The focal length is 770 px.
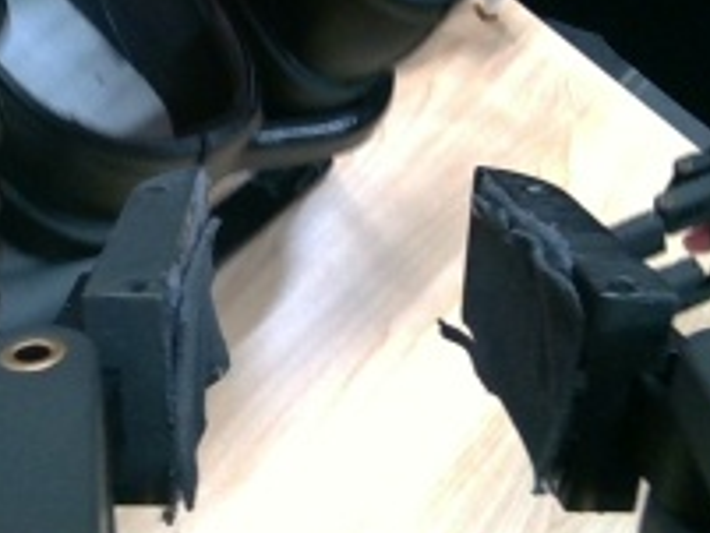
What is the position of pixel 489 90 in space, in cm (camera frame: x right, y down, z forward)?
(9.8, -13.2, 57.7)

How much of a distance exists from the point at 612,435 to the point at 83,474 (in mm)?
55

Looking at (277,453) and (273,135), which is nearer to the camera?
(273,135)

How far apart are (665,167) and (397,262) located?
0.872 ft

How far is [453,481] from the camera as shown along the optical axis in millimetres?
408

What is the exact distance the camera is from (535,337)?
0.090m

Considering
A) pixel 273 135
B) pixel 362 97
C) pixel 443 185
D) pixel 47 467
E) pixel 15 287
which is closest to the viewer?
pixel 47 467

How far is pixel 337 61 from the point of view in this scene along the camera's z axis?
1.048ft

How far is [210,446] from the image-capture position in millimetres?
365

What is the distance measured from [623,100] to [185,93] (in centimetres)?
45.8

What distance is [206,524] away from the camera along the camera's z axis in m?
0.348

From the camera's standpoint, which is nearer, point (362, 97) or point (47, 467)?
point (47, 467)

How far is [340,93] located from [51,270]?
0.497ft

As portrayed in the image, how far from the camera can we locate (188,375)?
0.280ft

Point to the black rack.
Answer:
[97, 44]

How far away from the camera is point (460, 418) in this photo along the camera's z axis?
16.89 inches

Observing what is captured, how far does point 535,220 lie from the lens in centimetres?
9.4

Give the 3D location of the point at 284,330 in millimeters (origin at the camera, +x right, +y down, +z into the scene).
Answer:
(-39, 34, 412)
